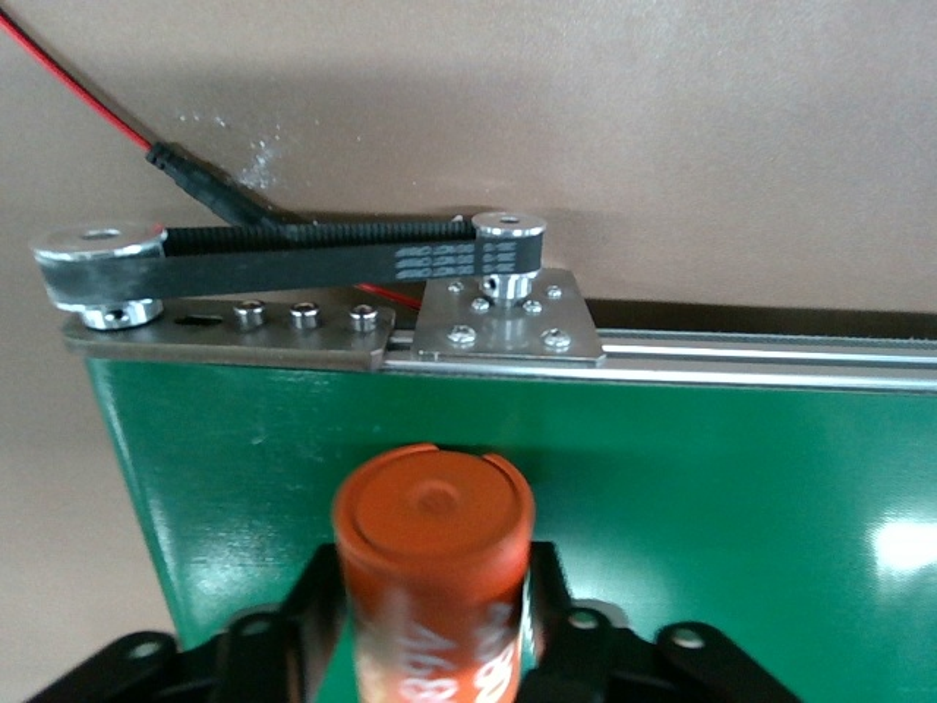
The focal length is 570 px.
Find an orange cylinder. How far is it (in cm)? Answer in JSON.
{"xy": [435, 563], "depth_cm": 11.1}
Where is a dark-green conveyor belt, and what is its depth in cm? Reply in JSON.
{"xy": [703, 500], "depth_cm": 16.0}
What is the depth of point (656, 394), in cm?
14.3
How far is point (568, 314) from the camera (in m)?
0.164
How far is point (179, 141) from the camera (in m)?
0.178
